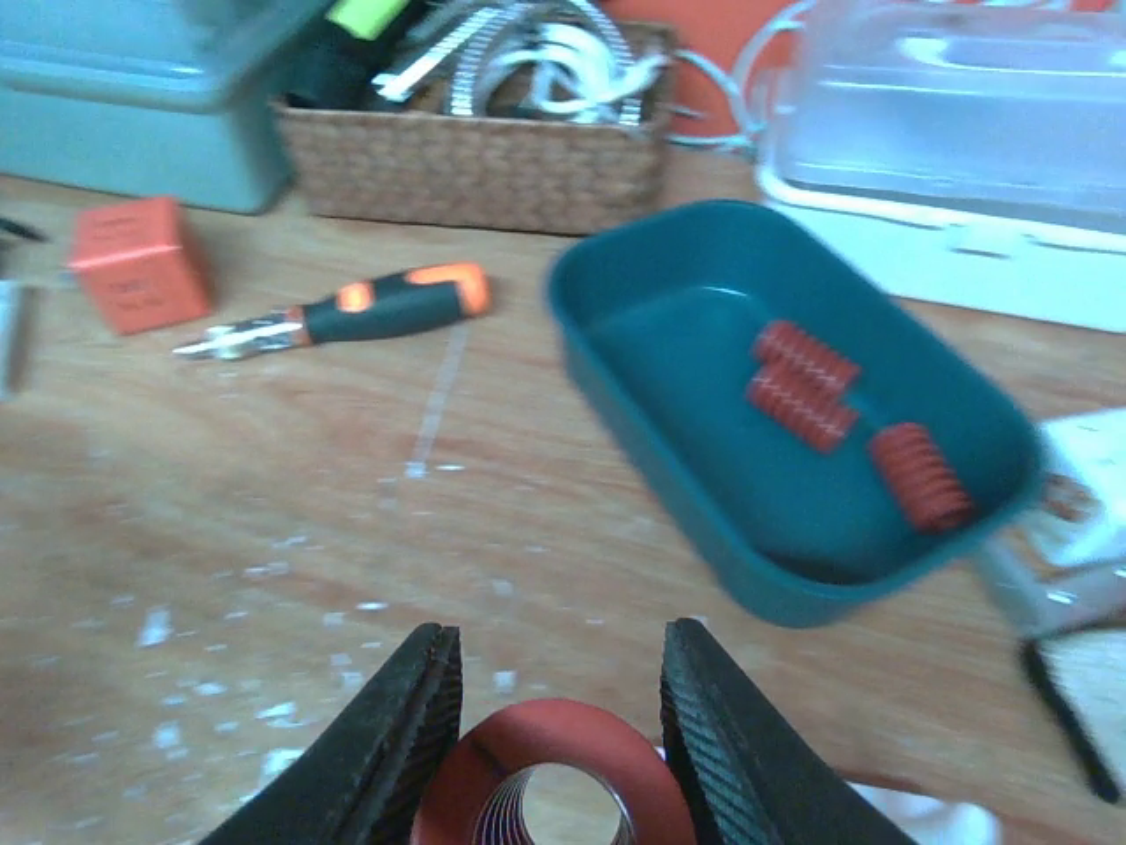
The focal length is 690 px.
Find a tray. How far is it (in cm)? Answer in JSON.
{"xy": [662, 300], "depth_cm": 44.3}
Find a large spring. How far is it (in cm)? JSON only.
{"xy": [924, 484], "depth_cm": 33.2}
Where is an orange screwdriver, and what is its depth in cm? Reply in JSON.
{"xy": [428, 298], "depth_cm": 41.2}
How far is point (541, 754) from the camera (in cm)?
8.0
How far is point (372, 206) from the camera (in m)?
0.490
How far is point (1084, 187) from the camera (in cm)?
37.1
